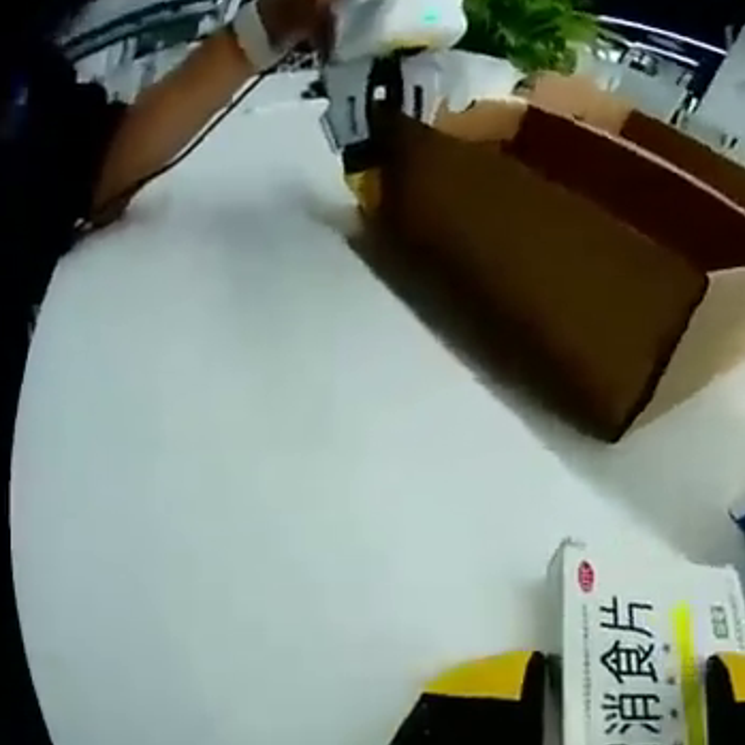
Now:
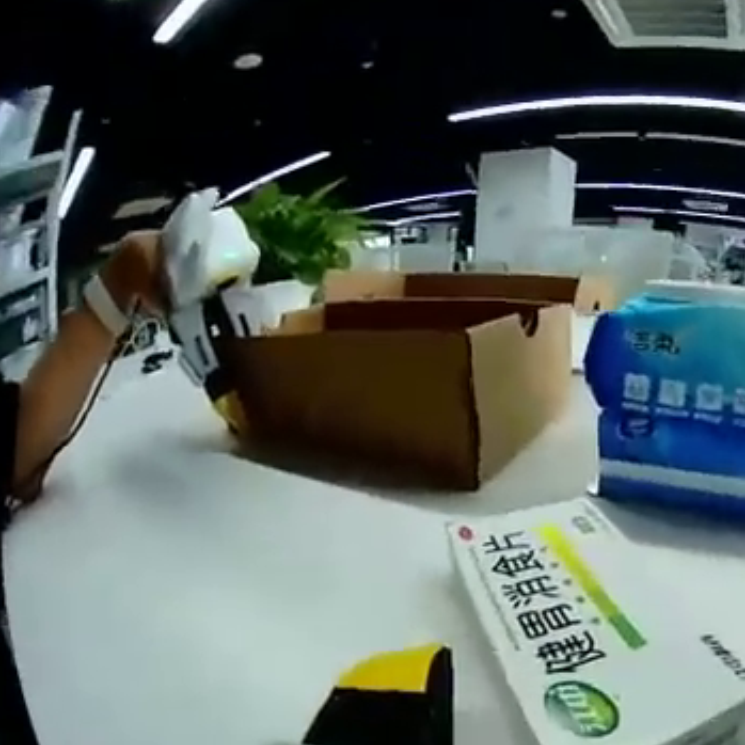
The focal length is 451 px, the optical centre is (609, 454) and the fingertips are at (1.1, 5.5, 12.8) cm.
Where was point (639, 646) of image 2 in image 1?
out of view
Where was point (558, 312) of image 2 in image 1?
out of view
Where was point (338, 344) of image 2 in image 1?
[524, 188]
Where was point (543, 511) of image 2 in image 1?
[684, 574]
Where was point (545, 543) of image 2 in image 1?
[670, 638]
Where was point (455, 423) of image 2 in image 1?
[633, 369]
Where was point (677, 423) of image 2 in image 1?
out of view
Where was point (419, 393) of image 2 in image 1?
[604, 307]
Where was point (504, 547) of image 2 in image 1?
[624, 625]
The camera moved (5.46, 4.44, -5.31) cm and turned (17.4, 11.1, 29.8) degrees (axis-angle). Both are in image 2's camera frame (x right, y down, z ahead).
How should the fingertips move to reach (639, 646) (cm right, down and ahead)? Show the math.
In image 1: out of view, so can't triangulate
Depth by eye ≈ 11.7 cm
Right of the camera ≈ 0.8 cm
Down from the camera ≈ 5.3 cm
From the fingertips = (right, down, depth) - fingertips = (0.8, 5.3, 11.7) - (1.1, 5.5, 12.8) = (-0.3, -0.2, -1.1) cm
Between the fingers? yes
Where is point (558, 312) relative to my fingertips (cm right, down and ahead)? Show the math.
In image 1: out of view, so can't triangulate
Depth by eye ≈ 33.2 cm
Right of the camera ≈ -3.9 cm
Down from the camera ≈ -10.9 cm
From the fingertips = (right, down, depth) - fingertips = (-3.9, -10.9, 33.2) - (1.1, 5.5, 12.8) = (-5.0, -16.4, 20.4) cm
Between the fingers? no
